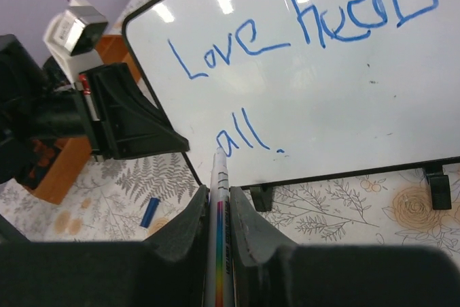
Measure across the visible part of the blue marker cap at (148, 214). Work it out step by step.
True span ~ 4.0 cm
Edge pixels: (144, 226), (155, 198)
Apparent span = sqrt((155 - 144)**2 + (226 - 198)**2) = 30 px
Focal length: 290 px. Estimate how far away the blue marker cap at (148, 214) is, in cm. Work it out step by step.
Depth = focal length * true span / apparent span = 290 * 4.0 / 30 = 38.7 cm
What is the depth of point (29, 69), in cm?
30.0
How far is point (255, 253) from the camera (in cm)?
6.9
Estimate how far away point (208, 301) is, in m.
0.083
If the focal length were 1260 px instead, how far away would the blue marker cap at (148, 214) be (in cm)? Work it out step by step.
Depth = focal length * true span / apparent span = 1260 * 4.0 / 30 = 168.0 cm
